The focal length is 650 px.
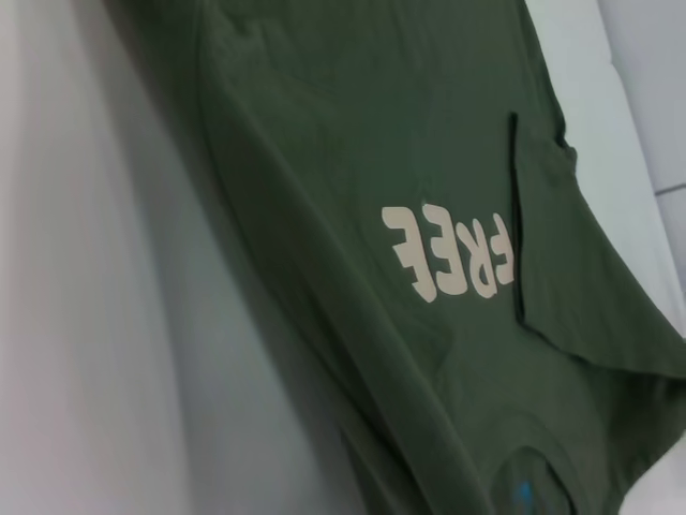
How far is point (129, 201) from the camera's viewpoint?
215 millimetres

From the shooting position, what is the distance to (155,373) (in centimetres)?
20.4

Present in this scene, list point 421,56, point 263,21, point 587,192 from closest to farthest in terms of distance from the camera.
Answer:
point 263,21, point 421,56, point 587,192

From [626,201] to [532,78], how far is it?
0.259m

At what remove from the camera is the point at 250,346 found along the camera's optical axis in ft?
0.777

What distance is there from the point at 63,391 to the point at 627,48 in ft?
2.932

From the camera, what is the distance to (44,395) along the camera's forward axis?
17.6 centimetres

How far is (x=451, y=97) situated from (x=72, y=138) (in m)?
0.273

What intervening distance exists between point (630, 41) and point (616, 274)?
1.644 ft

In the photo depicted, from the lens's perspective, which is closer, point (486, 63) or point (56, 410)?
point (56, 410)

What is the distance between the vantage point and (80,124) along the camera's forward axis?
0.208 metres

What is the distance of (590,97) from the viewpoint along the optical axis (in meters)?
0.726

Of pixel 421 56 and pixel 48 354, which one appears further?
pixel 421 56

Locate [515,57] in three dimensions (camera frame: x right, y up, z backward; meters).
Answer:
(0.142, 0.162, -0.523)

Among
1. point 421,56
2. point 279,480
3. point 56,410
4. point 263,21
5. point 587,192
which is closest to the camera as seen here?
point 56,410

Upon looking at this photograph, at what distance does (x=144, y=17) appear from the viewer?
23.5 cm

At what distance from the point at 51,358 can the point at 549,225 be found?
1.279 feet

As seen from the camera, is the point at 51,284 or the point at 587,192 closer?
the point at 51,284

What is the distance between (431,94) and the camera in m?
0.399

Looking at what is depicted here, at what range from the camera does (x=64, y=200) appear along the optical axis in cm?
19.7

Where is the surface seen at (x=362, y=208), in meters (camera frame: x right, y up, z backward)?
(0.013, 0.025, -0.314)

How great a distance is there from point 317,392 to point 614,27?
82.1cm

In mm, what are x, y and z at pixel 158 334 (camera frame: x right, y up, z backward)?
(-57, -23, -209)
